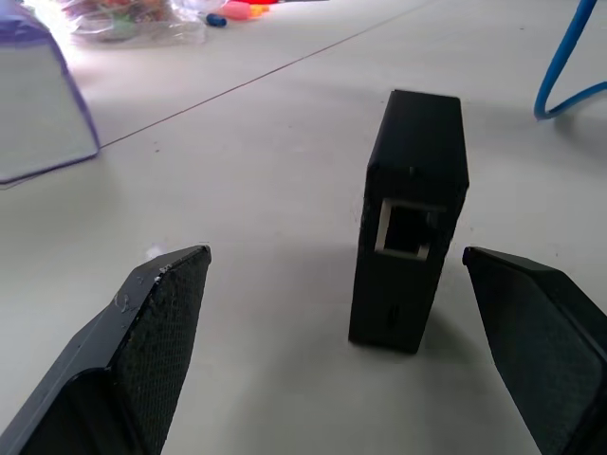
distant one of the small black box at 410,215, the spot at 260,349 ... the spot at 260,349
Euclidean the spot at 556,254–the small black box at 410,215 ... 0.075 m
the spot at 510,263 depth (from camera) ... 0.082 m
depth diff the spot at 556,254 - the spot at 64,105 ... -0.067 m
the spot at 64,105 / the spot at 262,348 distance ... 0.171 m
